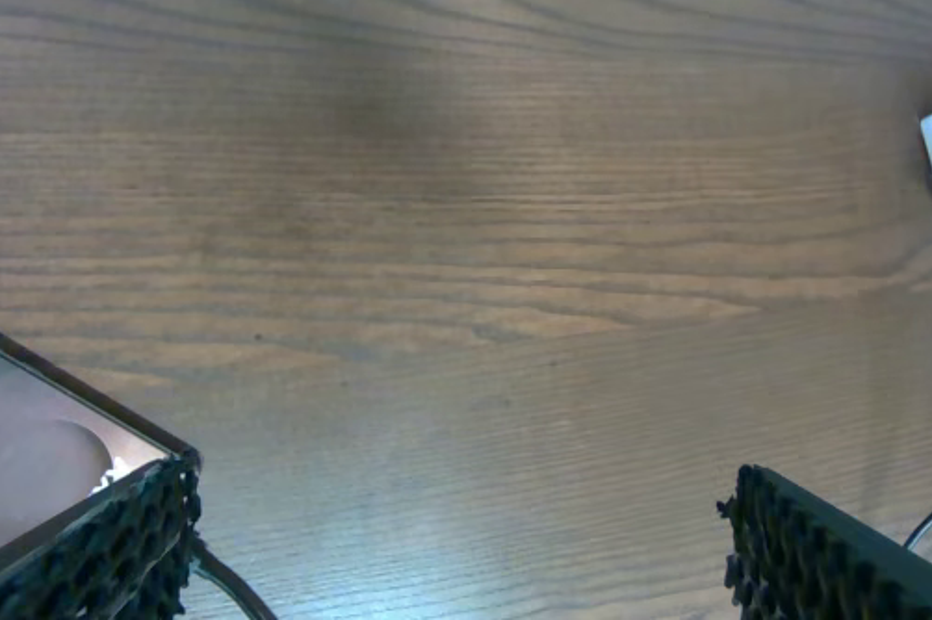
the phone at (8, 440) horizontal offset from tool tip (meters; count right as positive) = -0.223
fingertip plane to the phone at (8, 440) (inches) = 6.0
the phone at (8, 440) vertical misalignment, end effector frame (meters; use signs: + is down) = 0.119
